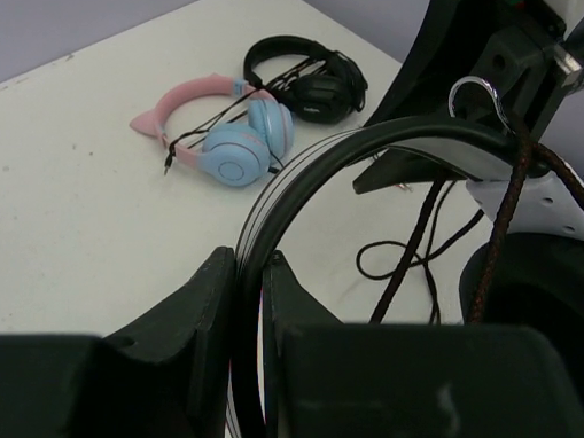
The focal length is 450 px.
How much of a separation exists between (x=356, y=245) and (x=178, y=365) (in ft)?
1.73

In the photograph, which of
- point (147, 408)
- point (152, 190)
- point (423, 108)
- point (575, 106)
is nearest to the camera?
point (147, 408)

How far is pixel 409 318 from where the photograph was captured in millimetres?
534

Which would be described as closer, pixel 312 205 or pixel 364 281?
pixel 364 281

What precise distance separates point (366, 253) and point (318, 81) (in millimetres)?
255

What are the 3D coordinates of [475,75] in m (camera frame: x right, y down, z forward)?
(0.087, -0.069, 0.216)

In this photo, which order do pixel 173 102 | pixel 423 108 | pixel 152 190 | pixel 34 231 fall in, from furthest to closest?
pixel 173 102, pixel 152 190, pixel 34 231, pixel 423 108

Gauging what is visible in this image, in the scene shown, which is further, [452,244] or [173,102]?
[173,102]

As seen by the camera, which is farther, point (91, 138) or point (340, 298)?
point (91, 138)

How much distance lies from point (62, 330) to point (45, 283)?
0.202 feet

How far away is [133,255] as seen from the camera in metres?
0.52

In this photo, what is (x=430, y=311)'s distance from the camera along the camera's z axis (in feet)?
1.79

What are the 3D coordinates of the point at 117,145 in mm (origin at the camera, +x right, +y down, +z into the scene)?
(-243, -103, 609)

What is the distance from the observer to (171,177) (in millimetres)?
593

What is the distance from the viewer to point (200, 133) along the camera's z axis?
588 millimetres

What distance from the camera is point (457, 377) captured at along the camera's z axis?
3.3 centimetres

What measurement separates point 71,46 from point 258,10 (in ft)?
1.14

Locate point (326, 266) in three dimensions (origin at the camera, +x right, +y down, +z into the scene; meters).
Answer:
(0.041, 0.058, 0.555)

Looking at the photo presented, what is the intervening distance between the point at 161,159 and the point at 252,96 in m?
0.17

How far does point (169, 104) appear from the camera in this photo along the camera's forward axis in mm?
642

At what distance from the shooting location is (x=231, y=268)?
0.426 feet

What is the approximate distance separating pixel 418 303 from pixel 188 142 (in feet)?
1.19

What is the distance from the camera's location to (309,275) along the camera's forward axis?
54.5 cm
